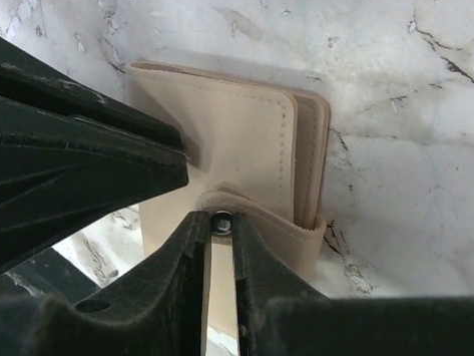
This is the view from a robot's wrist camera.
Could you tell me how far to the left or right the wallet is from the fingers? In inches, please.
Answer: right: 0.4
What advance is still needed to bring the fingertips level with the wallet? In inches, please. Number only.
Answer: 0.7
